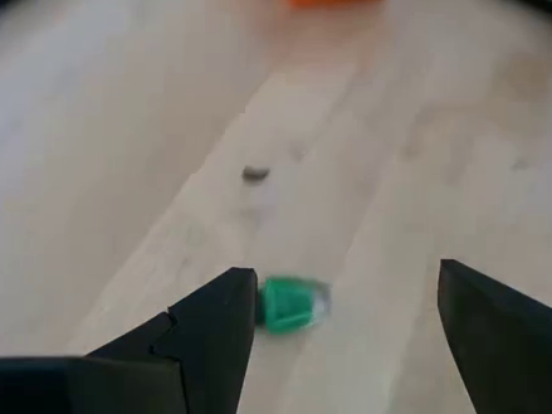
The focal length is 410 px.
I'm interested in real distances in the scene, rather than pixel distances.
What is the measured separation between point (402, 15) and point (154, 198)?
9.65 inches

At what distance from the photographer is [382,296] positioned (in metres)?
0.207

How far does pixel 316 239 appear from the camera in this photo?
0.711 feet

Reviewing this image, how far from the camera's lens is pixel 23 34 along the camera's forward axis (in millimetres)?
254

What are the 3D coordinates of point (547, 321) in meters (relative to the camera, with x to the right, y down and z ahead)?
(0.047, 0.020, 0.067)

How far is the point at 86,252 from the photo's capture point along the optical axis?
0.650ft

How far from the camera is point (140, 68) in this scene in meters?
0.255

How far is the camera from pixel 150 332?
6.8 centimetres

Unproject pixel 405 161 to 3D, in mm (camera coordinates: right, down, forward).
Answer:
(82, -28, 250)

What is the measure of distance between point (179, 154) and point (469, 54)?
0.239 meters

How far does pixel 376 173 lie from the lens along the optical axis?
243 mm

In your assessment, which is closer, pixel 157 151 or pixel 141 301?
pixel 141 301

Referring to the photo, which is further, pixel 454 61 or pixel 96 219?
pixel 454 61

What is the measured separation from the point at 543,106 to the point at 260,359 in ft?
0.914

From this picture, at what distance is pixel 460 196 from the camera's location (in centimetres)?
24.3

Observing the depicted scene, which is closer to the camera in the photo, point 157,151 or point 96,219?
point 96,219

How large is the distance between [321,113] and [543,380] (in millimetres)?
215

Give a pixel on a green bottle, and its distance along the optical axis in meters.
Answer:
(288, 302), 0.186 meters
